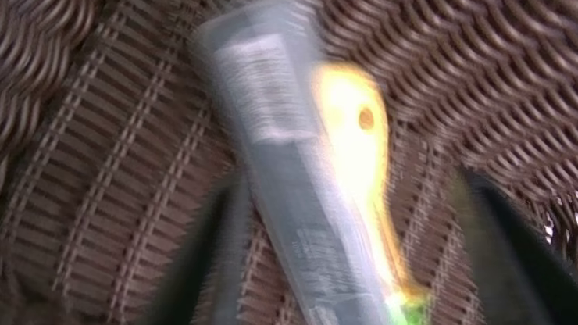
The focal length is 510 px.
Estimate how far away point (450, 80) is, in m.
0.20
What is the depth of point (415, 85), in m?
0.21
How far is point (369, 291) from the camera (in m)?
0.19
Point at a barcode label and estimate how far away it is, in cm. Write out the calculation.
Position in the image: (277, 122)
Opposite edges: (249, 40), (285, 141)
Size in pixels = sqrt((285 - 249)**2 + (141 - 40)**2) = 107 px
Physical size ~ 3.5 cm
Distance from the camera = focal length * physical size / size in pixels = 510 * 3.5 / 107 = 16.7 cm
